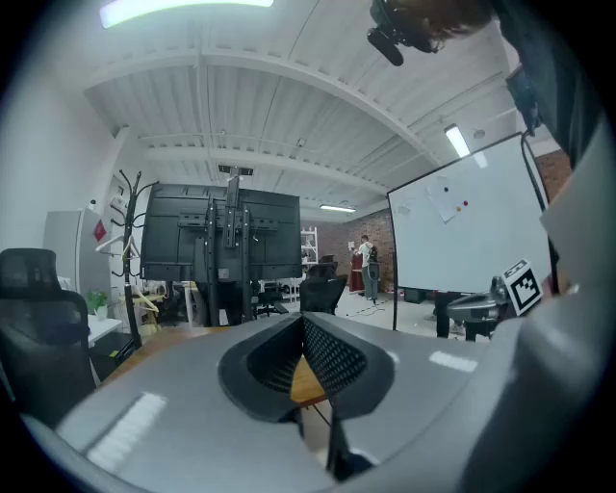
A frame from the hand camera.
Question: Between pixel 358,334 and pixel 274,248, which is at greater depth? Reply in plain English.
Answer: Pixel 274,248 is further.

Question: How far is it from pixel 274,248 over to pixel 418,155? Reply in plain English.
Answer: Close to 297.0 centimetres.

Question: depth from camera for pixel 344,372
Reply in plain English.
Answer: Depth: 6.4 centimetres.

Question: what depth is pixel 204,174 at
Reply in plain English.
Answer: Somewhere near 236.4 centimetres.

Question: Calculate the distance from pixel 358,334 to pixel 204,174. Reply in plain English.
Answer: It comes to 333.3 centimetres.

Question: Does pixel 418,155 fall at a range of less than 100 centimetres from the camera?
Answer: no

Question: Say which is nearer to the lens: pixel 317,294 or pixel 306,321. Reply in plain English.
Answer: Pixel 306,321 is closest.

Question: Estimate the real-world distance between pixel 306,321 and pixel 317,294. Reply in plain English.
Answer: Around 103.0 centimetres.

